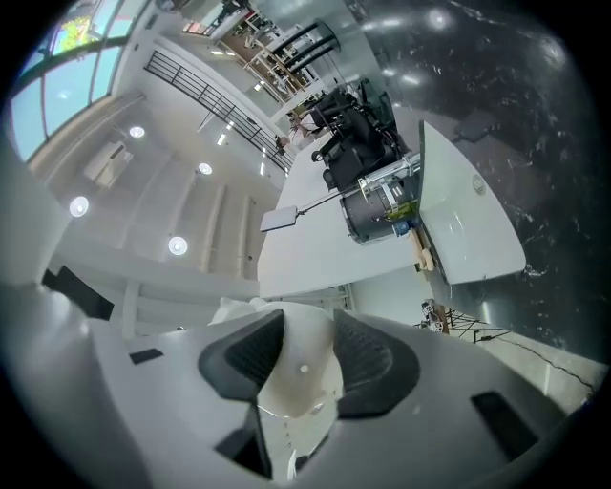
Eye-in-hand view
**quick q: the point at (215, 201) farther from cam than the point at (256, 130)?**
Yep

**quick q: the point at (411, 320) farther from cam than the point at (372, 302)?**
Nope

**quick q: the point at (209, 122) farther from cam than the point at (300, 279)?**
Yep

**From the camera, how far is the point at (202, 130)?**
About 14.4 ft

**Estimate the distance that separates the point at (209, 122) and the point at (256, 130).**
About 7.6 ft

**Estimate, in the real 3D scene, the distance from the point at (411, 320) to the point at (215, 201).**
About 27.3 ft

